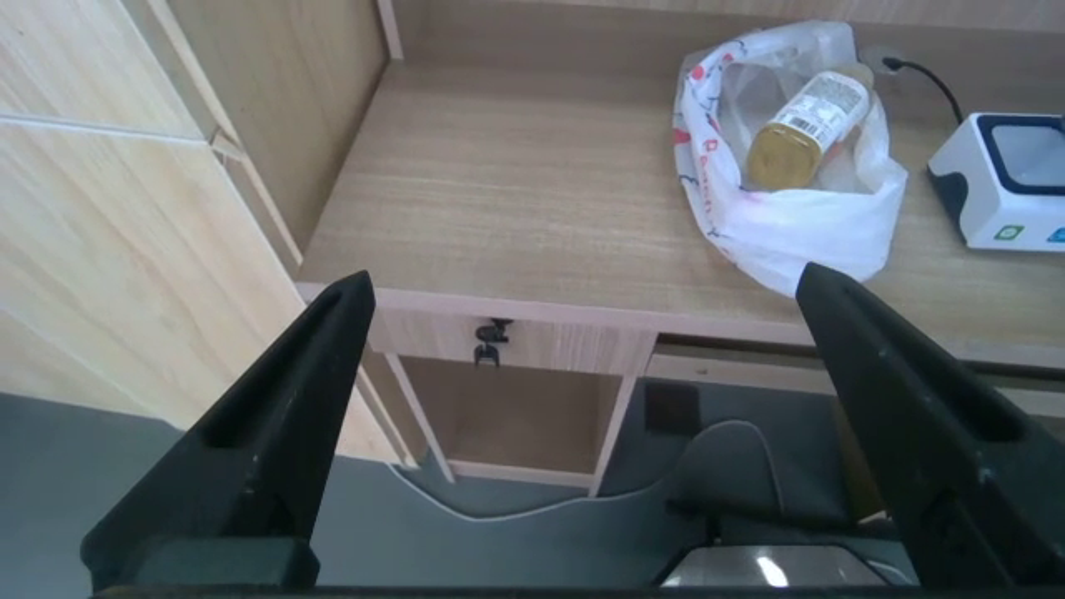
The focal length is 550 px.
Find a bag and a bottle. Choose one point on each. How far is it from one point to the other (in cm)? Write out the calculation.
Bag: at (826, 223), depth ~ 40.9 cm
Bottle: at (816, 122), depth ~ 50.3 cm
Offset across the image ~ 11.6 cm
Depth offset = 50.3 - 40.9 = 9.4 cm
Total distance = sqrt(offset across the image**2 + depth offset**2) = sqrt(11.6**2 + 9.4**2) = 14.9 cm
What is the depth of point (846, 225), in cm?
41.0
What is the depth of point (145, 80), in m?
0.366
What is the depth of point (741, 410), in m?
1.174
